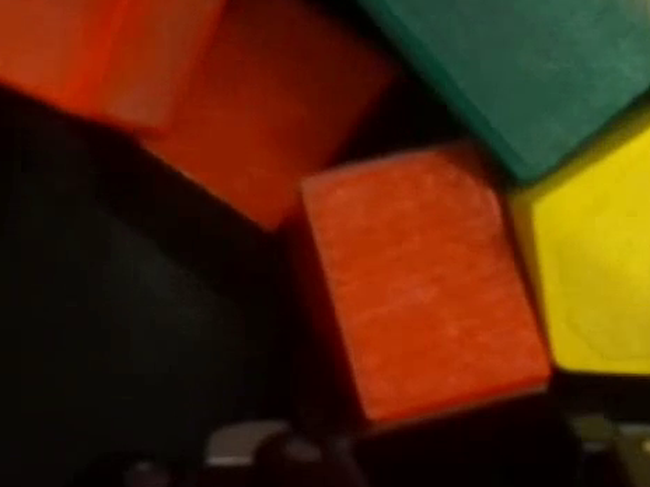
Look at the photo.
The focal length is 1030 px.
Q1. Tell me how far into the scene pixel (49, 233) sits, measured from the camera. (Unit: millimetres) Leave out the unit.
A1. 166

Q2. Which is closest to the camera between pixel (250, 149) and pixel (343, 463)?
A2. pixel (343, 463)

Q3. Camera-to-pixel (349, 316) range (millimetres)? Leave out the unit.
A3. 146

Q4. need distance pixel (349, 316) to pixel (49, 233)
(Unit: millimetres) Leave out the unit.
A4. 54

